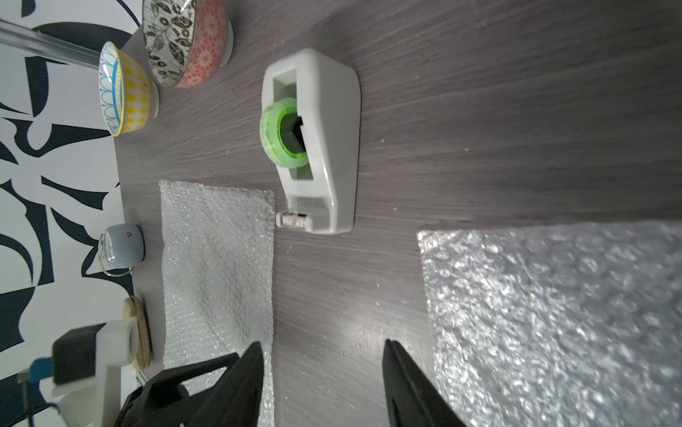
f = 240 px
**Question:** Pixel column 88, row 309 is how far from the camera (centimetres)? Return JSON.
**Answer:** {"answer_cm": 57.8}

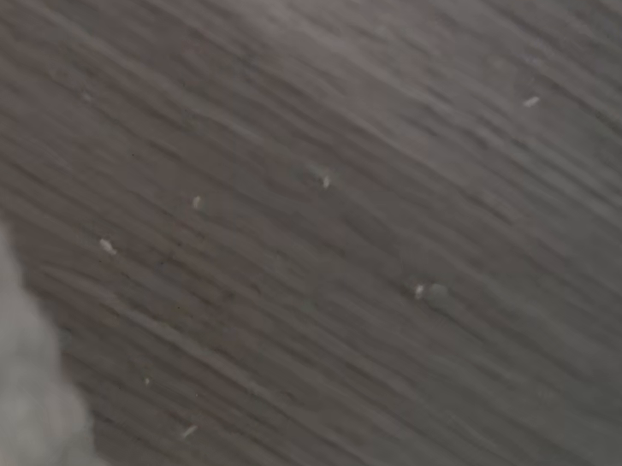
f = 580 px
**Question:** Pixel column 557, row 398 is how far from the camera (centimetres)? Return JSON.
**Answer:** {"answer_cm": 11.3}

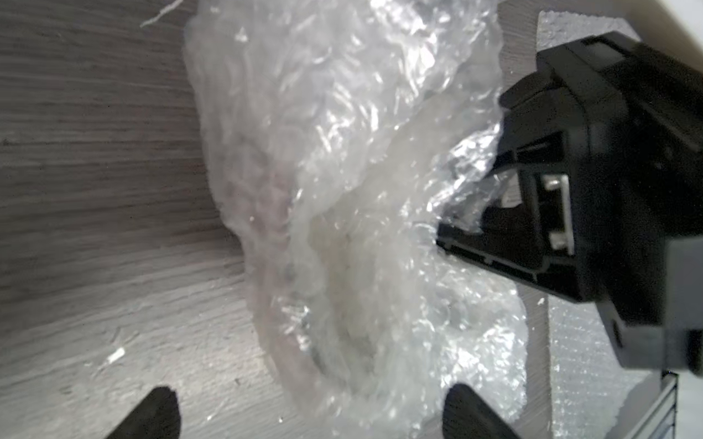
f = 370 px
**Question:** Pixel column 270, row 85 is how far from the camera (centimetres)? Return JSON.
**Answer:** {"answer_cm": 7.4}

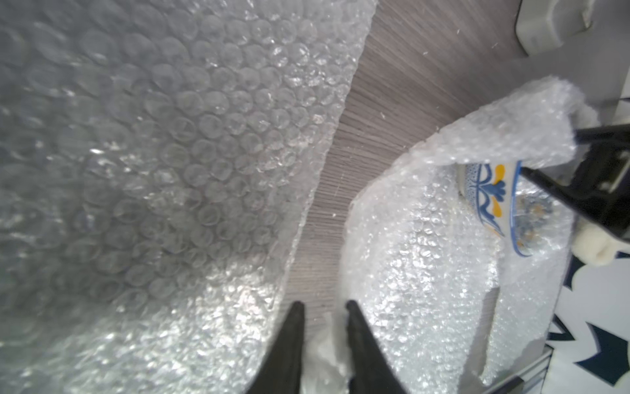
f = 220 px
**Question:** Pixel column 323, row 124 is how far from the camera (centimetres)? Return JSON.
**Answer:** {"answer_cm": 12.2}

